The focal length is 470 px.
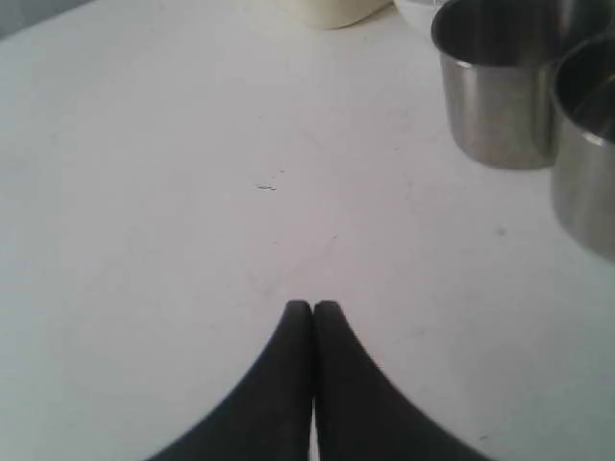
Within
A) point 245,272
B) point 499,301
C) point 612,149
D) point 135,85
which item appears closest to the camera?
point 612,149

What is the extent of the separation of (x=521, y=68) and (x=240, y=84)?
0.796 ft

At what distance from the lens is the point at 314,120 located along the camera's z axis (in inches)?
13.10

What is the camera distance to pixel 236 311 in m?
0.252

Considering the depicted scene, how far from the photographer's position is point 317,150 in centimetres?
31.3

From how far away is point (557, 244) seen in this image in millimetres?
218

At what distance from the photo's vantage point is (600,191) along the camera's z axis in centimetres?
18.4

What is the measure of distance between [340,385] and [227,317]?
181 millimetres

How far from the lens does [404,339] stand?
0.212m

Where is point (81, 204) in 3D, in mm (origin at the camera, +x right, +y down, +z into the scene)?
(-170, -4, 361)

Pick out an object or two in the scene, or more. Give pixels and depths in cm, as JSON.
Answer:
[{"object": "steel mugs", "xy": [494, 86], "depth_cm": 21.7}]

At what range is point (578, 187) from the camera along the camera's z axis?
195mm

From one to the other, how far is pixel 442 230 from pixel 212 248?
13.5cm

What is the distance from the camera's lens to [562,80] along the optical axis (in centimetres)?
20.6

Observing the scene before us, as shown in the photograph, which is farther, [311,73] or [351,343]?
[311,73]

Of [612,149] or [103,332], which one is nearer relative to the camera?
[612,149]

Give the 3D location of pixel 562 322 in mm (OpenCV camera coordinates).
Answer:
(105, 46, 196)

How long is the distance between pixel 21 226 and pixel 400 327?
0.306 metres
